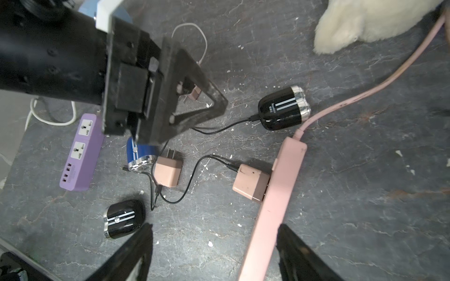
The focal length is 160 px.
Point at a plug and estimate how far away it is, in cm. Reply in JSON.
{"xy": [167, 167], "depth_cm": 27.3}
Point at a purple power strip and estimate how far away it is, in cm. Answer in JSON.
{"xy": [77, 175], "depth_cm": 32.7}
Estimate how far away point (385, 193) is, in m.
0.205
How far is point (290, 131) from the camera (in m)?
0.256
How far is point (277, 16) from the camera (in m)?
0.307
